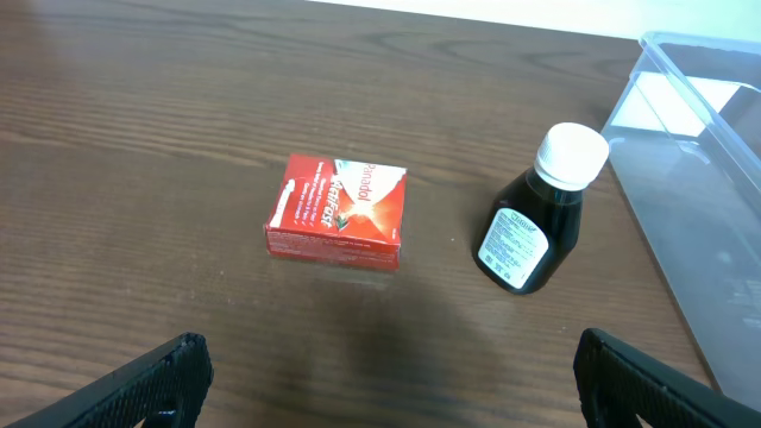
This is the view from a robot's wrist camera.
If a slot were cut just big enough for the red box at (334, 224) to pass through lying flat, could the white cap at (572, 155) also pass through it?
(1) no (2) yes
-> (2)
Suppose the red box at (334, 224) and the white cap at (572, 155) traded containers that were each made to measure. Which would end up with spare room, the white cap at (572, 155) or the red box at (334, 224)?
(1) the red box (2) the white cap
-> (2)
